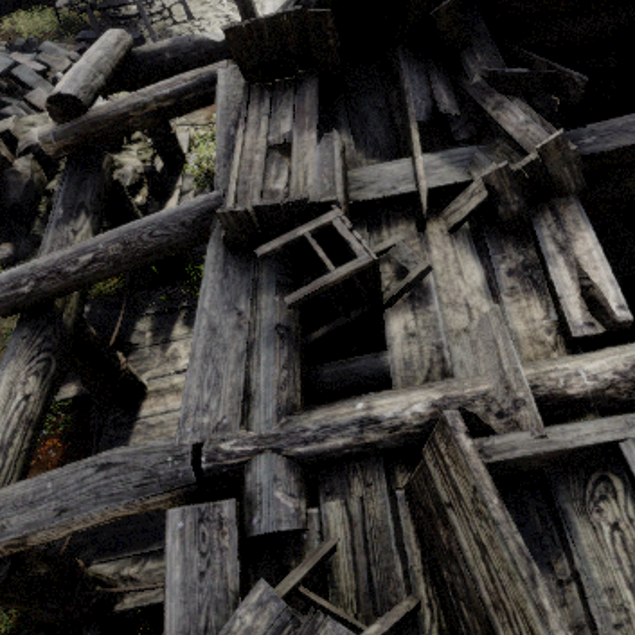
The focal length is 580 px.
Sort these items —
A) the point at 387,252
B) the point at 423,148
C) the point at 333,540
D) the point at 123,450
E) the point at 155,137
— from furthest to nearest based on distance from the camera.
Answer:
the point at 155,137
the point at 423,148
the point at 387,252
the point at 123,450
the point at 333,540

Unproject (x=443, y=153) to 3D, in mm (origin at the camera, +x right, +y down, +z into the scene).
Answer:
(1067, -1385, 4621)

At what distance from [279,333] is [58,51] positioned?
13459 mm

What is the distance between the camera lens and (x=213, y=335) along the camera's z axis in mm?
4031

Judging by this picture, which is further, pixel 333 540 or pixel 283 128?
pixel 283 128

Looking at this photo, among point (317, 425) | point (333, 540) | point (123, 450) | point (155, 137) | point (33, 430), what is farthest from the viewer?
point (155, 137)

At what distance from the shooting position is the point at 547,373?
10.8 feet

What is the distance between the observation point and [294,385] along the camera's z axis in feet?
12.3

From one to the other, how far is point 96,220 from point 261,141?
8.74ft

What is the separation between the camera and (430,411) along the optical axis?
10.9 ft

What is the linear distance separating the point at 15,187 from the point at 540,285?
9097 millimetres

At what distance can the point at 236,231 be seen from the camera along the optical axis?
426 centimetres

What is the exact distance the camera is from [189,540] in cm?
330

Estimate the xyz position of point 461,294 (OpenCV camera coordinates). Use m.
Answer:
(1.03, -0.18, 4.00)

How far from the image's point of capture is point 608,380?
3.19 metres

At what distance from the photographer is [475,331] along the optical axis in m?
3.76

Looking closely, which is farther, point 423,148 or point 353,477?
point 423,148

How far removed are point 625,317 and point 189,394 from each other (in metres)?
2.75

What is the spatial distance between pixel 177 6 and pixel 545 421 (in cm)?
1543

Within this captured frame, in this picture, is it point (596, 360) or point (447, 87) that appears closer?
point (596, 360)

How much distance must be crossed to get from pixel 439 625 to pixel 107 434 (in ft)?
18.5

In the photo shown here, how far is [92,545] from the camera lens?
6.85 metres

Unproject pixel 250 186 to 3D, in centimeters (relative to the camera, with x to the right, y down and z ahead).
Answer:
(-52, -109, 466)
